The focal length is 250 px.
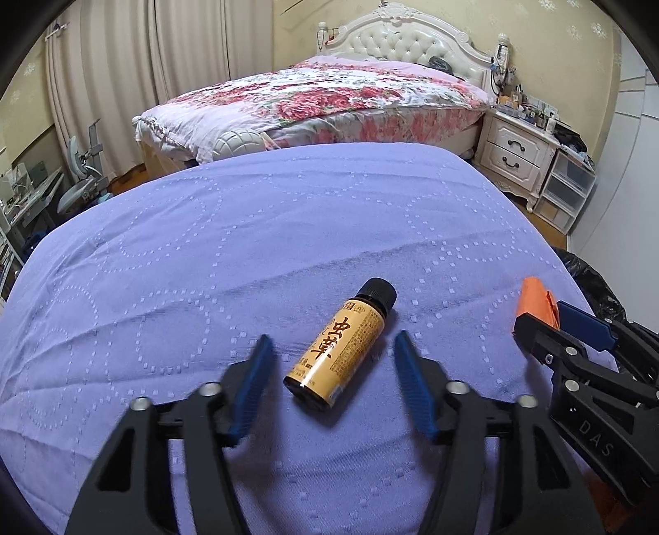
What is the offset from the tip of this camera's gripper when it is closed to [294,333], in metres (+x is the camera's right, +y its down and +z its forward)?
(-0.020, -0.005, 0.001)

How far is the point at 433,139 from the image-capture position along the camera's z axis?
2.849 ft

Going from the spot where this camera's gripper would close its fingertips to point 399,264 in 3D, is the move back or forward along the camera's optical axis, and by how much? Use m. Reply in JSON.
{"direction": "forward", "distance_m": 0.031}

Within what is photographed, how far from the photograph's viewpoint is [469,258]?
0.539 ft

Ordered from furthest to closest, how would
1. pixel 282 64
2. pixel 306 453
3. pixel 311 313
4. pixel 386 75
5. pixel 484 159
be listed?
pixel 282 64 → pixel 484 159 → pixel 386 75 → pixel 311 313 → pixel 306 453

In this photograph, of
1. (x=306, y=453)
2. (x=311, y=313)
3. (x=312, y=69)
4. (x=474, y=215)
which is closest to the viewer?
(x=306, y=453)

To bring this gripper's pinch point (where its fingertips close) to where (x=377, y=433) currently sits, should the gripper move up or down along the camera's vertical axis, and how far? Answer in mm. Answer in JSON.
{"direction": "down", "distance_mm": 36}

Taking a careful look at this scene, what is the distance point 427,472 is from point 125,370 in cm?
17.6

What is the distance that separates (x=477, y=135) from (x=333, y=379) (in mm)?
1826

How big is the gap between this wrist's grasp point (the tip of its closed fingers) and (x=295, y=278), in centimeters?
4.8

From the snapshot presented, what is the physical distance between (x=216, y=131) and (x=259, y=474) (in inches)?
19.28

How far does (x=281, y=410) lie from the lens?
10.5 centimetres

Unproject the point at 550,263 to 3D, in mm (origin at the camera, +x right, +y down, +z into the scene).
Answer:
(191, -12, 160)

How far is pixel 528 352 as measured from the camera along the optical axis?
115 millimetres

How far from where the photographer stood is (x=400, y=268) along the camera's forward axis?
0.524ft

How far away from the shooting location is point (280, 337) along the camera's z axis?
13.0 cm

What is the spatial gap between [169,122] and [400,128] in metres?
0.720

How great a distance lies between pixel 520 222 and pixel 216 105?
2.466ft

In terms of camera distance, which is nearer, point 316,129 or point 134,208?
point 134,208

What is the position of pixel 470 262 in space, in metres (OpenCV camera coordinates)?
(0.098, -0.010, 0.162)

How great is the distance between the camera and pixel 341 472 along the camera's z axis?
86 mm

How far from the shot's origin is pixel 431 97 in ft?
2.440

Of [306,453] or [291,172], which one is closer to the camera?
[306,453]

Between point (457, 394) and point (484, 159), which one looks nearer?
point (457, 394)

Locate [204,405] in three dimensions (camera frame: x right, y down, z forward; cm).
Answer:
(-4.0, 4.0, 6.5)

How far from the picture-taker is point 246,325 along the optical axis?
134 millimetres

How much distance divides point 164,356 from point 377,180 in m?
0.229
